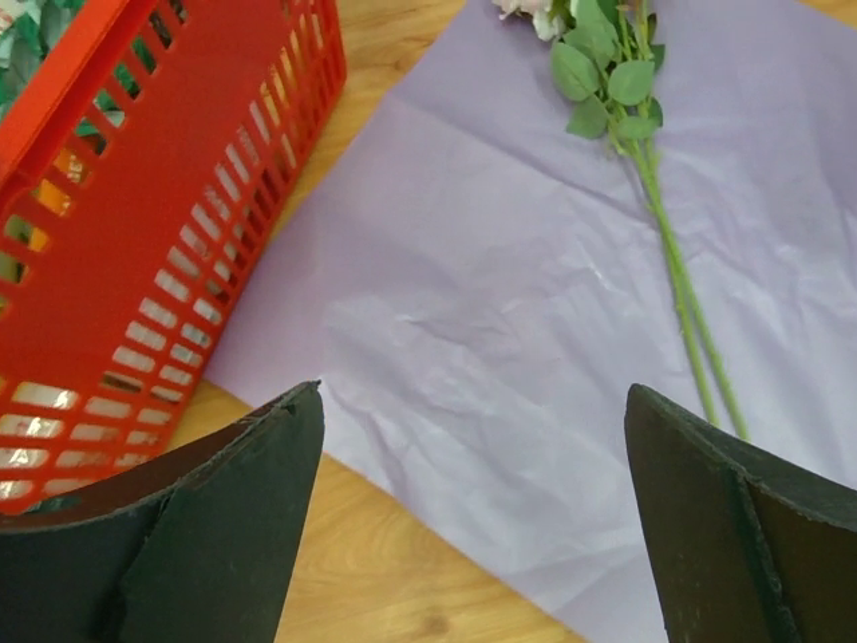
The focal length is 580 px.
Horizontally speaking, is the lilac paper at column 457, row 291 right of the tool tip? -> No
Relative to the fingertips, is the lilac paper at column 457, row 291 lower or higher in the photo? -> Higher
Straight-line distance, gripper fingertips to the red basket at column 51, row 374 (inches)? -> 9.0 in
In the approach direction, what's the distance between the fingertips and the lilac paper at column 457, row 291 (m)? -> 0.204 m
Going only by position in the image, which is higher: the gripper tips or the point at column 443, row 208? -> The point at column 443, row 208
